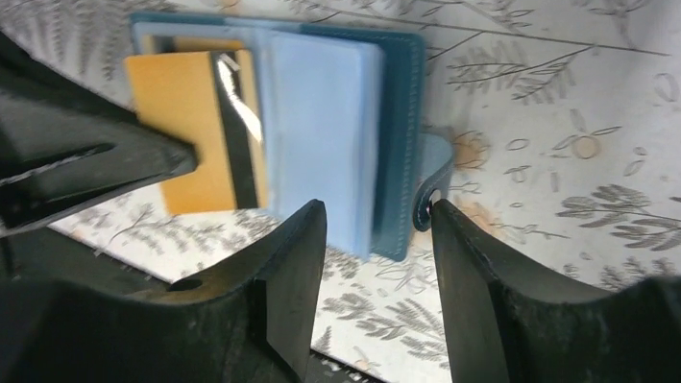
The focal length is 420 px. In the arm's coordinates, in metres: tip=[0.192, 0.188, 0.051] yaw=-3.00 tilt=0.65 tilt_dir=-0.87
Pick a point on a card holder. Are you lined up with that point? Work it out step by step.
Card holder: at (414, 153)
Going straight down, the gripper lands at: (404, 180)
Error right in the image: about 0.004 m
Error up in the image: about 0.012 m
Image right, in the arm's axes = (cos(yaw), sin(yaw)) = (cos(-3.00), sin(-3.00)) = (-0.990, -0.141)
Image up, in the arm's axes = (-sin(yaw), cos(yaw)) = (0.141, -0.990)
Move = error right * image right + error up * image up = 0.004 * (-0.990, -0.141) + 0.012 * (0.141, -0.990) = (-0.002, -0.012) m
Goal = tip + move = (0.192, 0.188) + (-0.002, -0.012) = (0.190, 0.176) m
Length of the move = sqrt((-0.002)^2 + (-0.012)^2) = 0.012 m
Lined up (within 0.02 m)? 0.012 < 0.02, so yes
